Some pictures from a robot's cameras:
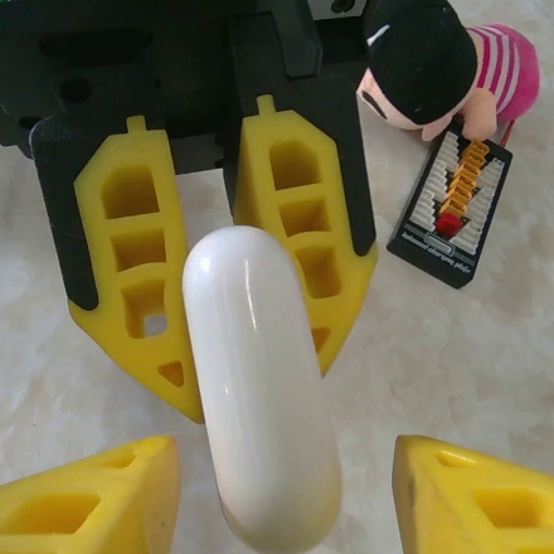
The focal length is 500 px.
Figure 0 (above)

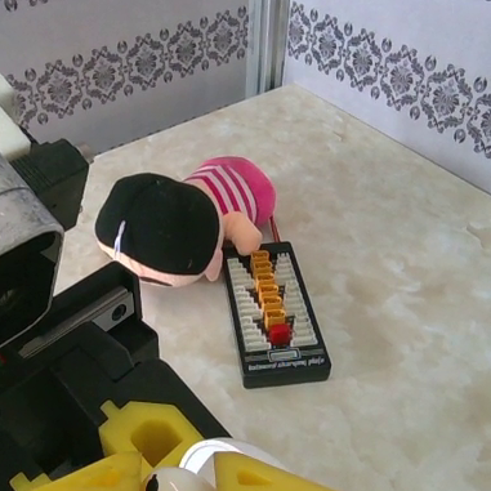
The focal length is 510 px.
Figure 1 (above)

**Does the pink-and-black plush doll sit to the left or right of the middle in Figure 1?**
Left

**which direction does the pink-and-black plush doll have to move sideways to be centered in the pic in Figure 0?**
Left

